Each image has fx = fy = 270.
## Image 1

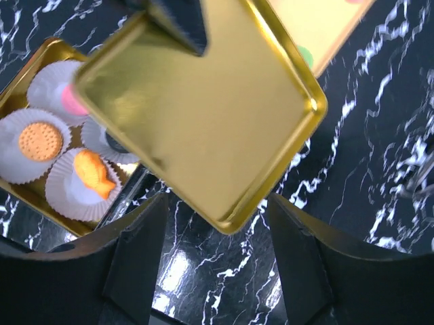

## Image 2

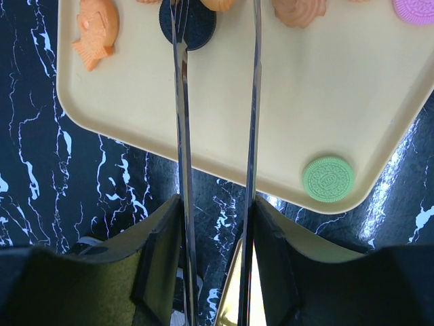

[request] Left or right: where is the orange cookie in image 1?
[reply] left
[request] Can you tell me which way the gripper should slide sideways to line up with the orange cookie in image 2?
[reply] right
